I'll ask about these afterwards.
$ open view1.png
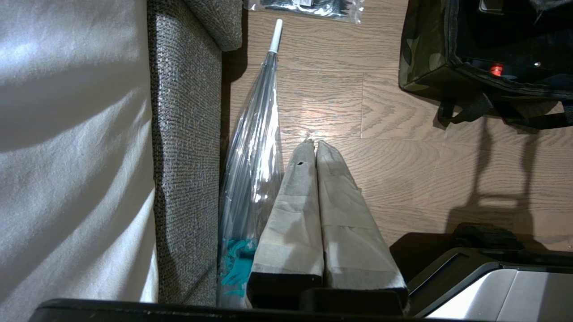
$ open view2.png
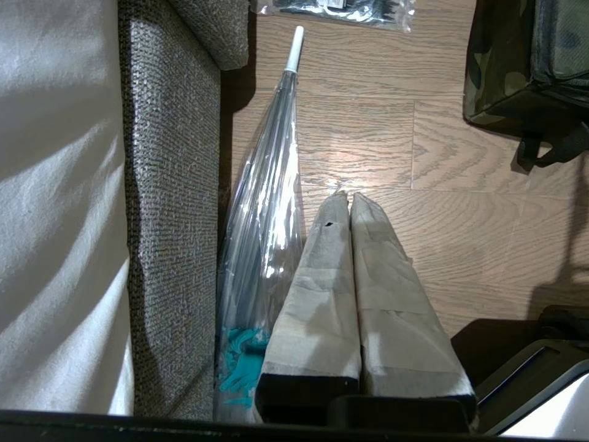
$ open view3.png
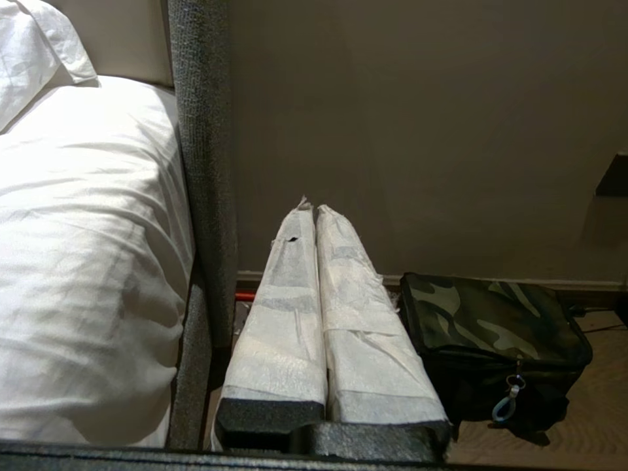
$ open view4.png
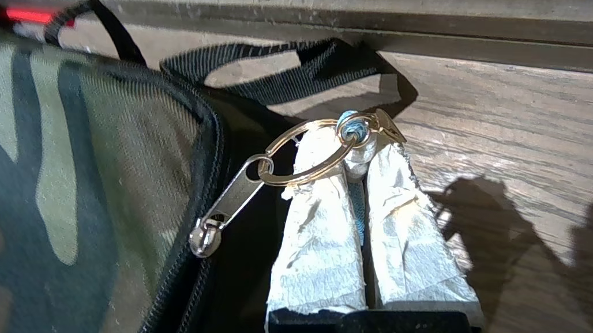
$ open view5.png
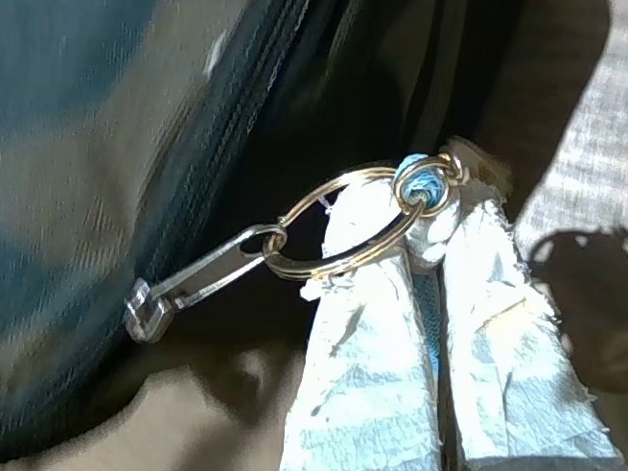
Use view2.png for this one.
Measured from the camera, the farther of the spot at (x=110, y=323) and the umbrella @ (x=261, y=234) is the umbrella @ (x=261, y=234).
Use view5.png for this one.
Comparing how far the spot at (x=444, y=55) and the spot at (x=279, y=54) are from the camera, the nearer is the spot at (x=279, y=54).
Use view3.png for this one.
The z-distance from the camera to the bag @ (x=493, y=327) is 79.5 cm.
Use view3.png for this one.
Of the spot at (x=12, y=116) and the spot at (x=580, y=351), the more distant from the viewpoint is the spot at (x=580, y=351).
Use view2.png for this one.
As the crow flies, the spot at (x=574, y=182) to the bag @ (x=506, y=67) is 23.3 cm.
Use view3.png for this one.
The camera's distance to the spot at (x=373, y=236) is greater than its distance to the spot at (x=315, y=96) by 20.3 cm.
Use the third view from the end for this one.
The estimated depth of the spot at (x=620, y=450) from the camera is 82.0 cm.
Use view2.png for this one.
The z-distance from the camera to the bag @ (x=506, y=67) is 44.5 cm.
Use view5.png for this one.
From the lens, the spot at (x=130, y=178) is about 13.9 cm away.
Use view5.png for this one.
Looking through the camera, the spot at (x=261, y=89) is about 12.5 cm away.
